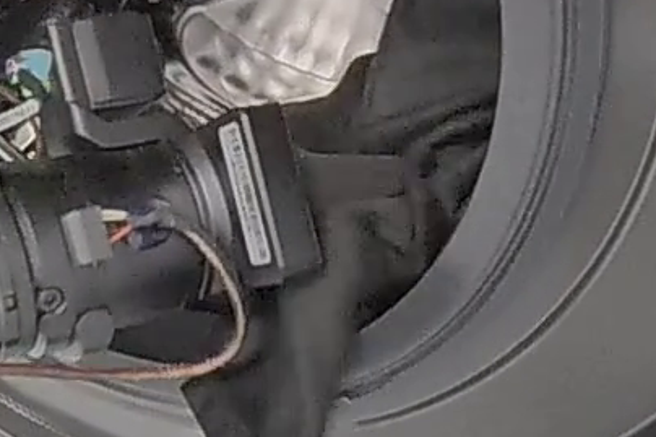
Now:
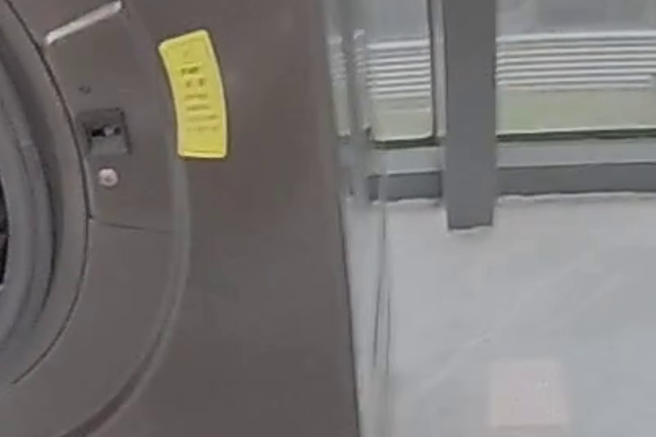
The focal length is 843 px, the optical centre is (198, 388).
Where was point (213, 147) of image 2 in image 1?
out of view
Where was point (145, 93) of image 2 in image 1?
out of view
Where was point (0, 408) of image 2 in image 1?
out of view
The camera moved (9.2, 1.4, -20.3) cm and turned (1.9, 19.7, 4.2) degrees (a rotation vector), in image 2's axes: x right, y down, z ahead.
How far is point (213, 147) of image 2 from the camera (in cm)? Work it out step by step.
In image 1: out of view, so can't triangulate
Estimated depth: about 34.7 cm
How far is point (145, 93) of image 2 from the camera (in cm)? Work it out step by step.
In image 1: out of view, so can't triangulate
Estimated depth: about 34.0 cm
